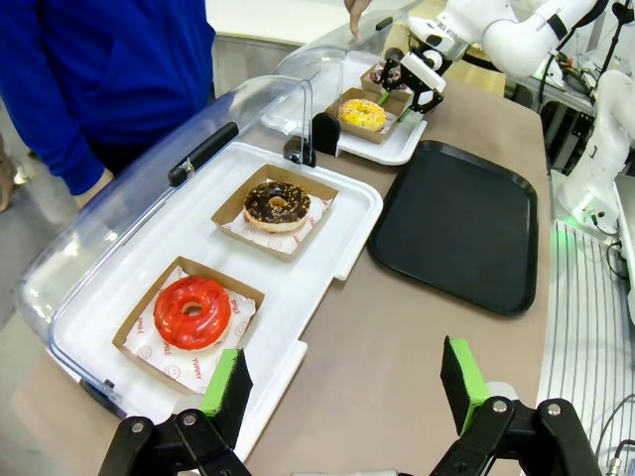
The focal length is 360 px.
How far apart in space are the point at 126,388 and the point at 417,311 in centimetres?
37.2

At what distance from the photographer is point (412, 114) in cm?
75.6

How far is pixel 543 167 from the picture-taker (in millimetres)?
683

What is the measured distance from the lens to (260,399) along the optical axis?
348 mm

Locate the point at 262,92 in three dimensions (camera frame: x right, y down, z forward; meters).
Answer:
(-0.066, -0.182, 0.407)

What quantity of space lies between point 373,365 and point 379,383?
2.3cm

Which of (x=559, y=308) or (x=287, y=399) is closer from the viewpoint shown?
(x=287, y=399)

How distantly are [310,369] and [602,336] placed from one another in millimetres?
652

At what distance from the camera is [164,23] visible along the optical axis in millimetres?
492

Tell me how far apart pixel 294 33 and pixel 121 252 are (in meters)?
0.97

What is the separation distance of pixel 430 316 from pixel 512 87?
2.12m

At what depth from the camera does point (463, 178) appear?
0.63 meters

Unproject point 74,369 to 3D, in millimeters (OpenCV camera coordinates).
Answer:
(-201, 104, 237)

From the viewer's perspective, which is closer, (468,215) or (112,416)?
(112,416)

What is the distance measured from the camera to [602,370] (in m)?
0.53

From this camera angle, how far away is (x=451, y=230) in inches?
21.40

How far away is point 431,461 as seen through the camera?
0.33 m

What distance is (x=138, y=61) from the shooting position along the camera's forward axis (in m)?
0.50

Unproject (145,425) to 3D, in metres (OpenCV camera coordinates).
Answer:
(-0.050, 0.054, 0.088)

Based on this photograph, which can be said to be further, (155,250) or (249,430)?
(155,250)

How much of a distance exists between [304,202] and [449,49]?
39.2cm

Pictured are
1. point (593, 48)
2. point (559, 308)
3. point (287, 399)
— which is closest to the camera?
point (287, 399)

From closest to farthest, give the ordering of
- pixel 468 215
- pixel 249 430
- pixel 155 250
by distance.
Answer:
pixel 249 430 < pixel 155 250 < pixel 468 215
